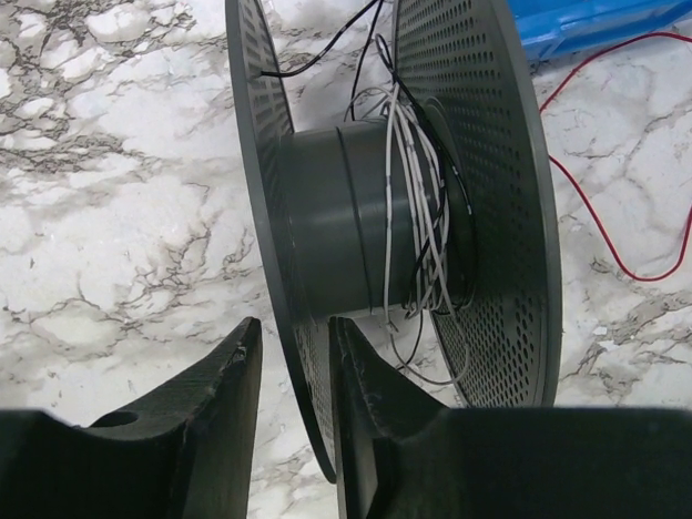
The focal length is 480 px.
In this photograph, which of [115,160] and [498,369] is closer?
[498,369]

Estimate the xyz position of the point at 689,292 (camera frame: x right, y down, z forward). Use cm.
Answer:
(21.5, 2.1, 30.9)

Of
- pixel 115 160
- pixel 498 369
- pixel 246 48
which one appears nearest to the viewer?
pixel 246 48

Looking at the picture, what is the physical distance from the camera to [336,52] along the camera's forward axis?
29.8cm

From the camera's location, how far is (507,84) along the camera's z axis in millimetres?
112

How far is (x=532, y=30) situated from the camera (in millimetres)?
245

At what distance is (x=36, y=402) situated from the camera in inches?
12.06

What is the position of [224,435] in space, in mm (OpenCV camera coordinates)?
(-22, 31, 84)

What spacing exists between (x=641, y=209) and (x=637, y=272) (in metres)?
0.04

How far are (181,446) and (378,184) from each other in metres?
0.12

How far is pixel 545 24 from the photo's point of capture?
0.802 ft

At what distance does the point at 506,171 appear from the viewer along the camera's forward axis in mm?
123

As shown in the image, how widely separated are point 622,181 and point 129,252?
1.030ft

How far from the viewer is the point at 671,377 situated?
312 millimetres

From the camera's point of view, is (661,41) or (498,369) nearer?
(498,369)

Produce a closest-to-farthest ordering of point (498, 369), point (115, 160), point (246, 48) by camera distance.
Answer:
point (246, 48), point (498, 369), point (115, 160)

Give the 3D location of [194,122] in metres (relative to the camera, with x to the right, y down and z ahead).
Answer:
(-0.096, -0.086, 0.299)

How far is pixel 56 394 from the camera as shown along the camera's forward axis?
1.005ft

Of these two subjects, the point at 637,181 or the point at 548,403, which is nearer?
the point at 548,403

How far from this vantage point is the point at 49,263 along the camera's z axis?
302mm

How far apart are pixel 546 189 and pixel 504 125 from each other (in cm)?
2.1

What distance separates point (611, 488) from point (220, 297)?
0.29 metres

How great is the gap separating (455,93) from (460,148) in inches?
0.64
